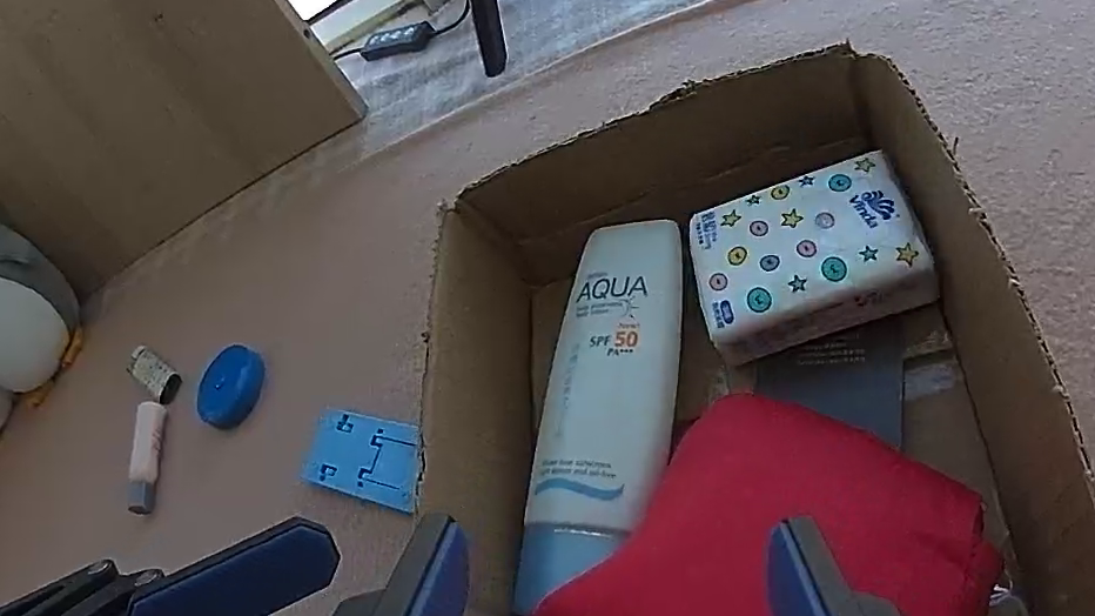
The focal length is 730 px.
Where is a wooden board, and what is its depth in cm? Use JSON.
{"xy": [60, 1], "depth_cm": 36.1}
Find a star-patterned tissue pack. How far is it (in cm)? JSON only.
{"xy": [812, 260], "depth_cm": 21.6}
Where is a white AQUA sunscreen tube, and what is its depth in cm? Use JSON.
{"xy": [606, 401], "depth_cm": 22.6}
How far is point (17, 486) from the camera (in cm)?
48.6
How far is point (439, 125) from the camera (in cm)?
40.9
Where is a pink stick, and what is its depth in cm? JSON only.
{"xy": [145, 456], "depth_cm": 37.1}
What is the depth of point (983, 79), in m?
0.265
